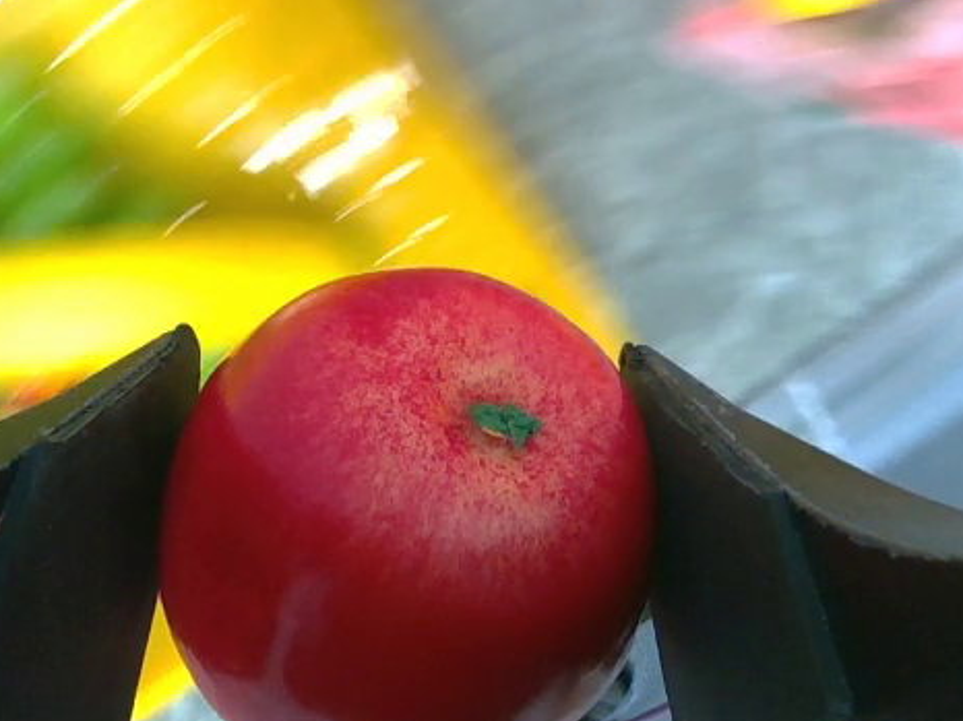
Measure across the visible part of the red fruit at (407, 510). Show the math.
Real size ≈ 6.6 cm
Opposite edges: (166, 510), (651, 510)
Size in pixels = 651 - 166 = 485 px
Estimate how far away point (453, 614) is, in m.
0.092
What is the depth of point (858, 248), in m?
0.374
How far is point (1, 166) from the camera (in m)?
0.248
